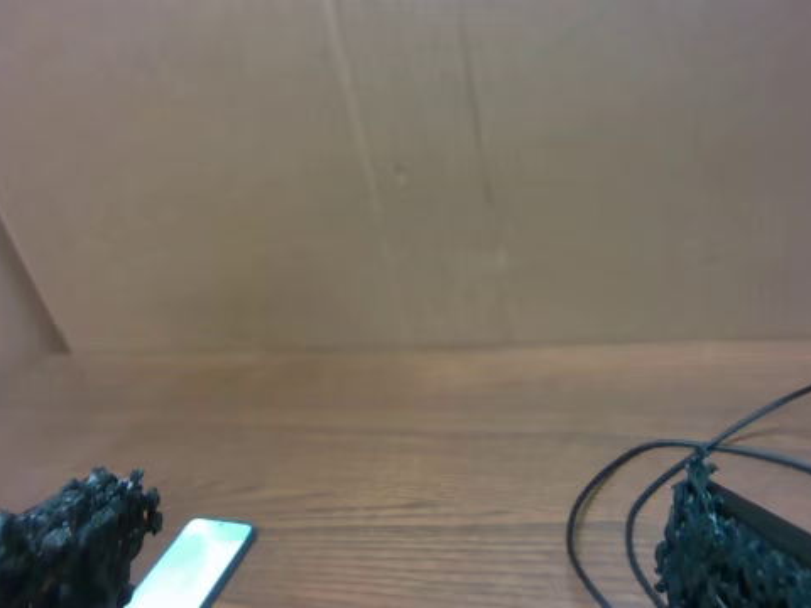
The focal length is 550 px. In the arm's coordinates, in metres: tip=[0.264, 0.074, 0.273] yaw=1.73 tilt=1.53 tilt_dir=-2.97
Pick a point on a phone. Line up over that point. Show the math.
Phone: pixel (186, 580)
Going straight down, the gripper lands: below the image
Error right in the image ~ -0.255 m
Error up in the image ~ 0.226 m
Image right, in the arm's axes = (cos(yaw), sin(yaw)) = (cos(1.73), sin(1.73)) = (-0.159, 0.987)
Image up, in the arm's axes = (-sin(yaw), cos(yaw)) = (-0.987, -0.159)
Move = error right * image right + error up * image up = -0.255 * (-0.159, 0.987) + 0.226 * (-0.987, -0.159) = (-0.183, -0.288) m
Target = tip + move = (0.264, 0.074) + (-0.183, -0.288) = (0.081, -0.214) m
Length of the move = sqrt((-0.183)**2 + (-0.288)**2) = 0.341 m
Already lined up (within 0.02 m)? 0.341 >= 0.02, so no
